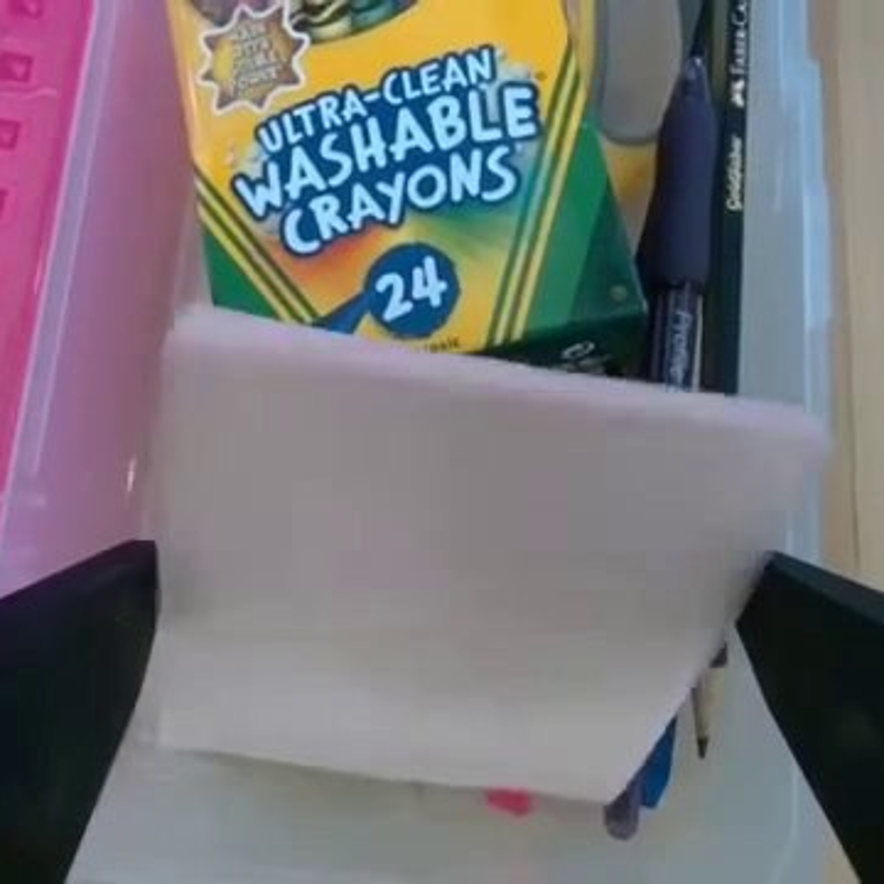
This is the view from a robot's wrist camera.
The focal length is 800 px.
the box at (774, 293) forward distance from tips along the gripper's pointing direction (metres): 0.051
